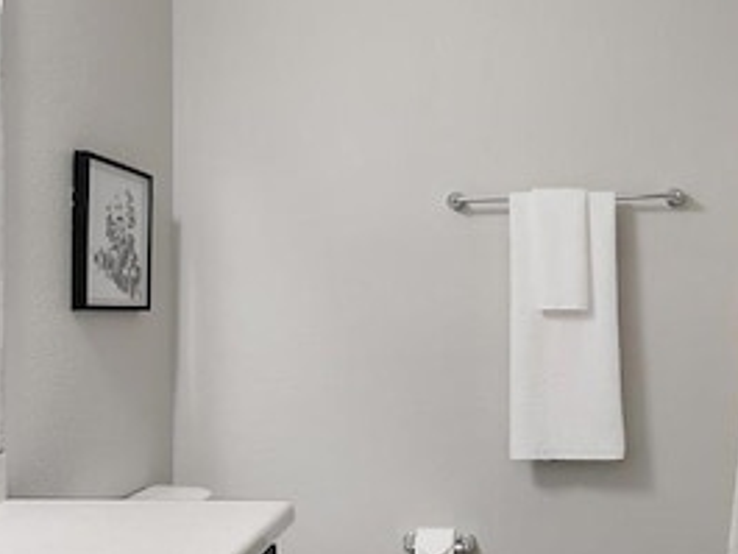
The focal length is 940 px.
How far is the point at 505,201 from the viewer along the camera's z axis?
248 cm

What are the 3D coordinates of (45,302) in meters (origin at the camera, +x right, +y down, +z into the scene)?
(-0.64, 0.05, 1.96)

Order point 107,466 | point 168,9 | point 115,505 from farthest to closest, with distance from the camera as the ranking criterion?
point 168,9
point 107,466
point 115,505

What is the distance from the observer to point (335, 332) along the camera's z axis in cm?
258

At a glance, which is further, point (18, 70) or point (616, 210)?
point (616, 210)

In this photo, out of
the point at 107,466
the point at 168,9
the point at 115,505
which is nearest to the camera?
the point at 115,505

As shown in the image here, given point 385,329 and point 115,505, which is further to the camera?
point 385,329

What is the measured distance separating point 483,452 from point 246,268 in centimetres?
82

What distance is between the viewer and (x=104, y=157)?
7.31 ft

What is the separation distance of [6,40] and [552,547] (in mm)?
1764

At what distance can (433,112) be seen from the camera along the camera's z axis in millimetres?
2538

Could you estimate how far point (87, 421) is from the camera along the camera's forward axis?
2.14 m

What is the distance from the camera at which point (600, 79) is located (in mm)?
2458

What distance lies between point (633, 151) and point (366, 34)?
2.58 feet

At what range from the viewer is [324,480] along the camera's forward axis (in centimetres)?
258

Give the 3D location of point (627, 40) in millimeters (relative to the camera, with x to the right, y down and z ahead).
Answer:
(688, -626, 2443)

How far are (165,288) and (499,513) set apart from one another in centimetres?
108

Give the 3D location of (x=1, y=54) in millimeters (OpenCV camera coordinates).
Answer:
(-660, -404, 1779)

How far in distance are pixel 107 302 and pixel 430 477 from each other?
962 mm

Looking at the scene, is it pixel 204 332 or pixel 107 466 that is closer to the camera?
pixel 107 466

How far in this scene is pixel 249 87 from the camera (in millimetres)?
2627

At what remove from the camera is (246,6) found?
2.63 meters

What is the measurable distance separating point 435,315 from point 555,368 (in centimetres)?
36
